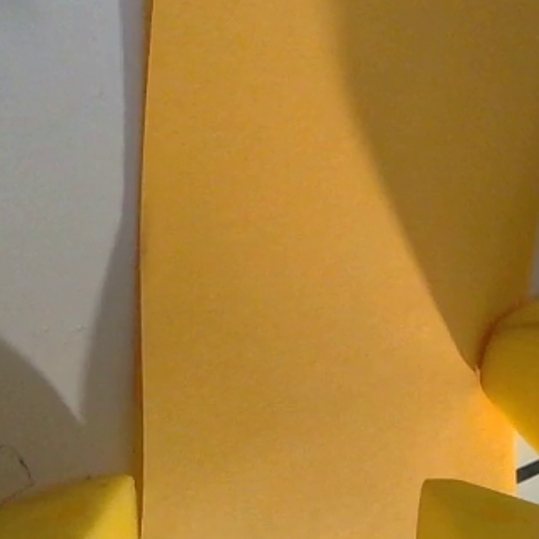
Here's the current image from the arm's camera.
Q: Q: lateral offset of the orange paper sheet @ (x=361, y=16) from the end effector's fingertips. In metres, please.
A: 0.014 m to the right to line up with the orange paper sheet @ (x=361, y=16).
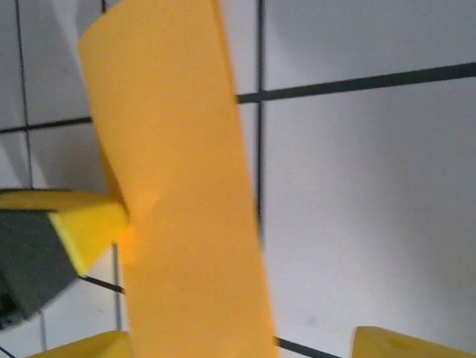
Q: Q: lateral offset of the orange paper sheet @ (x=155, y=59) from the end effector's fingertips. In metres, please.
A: 0.039 m to the left to line up with the orange paper sheet @ (x=155, y=59).
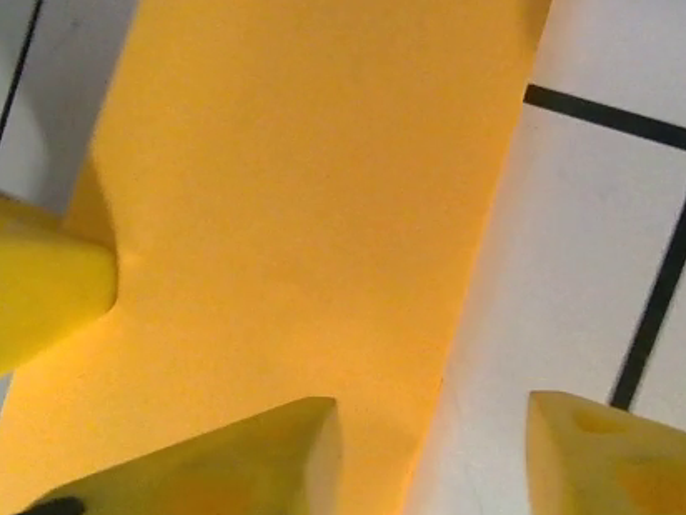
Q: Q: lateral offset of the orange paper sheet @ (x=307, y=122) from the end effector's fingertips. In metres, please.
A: 0.027 m to the left to line up with the orange paper sheet @ (x=307, y=122).
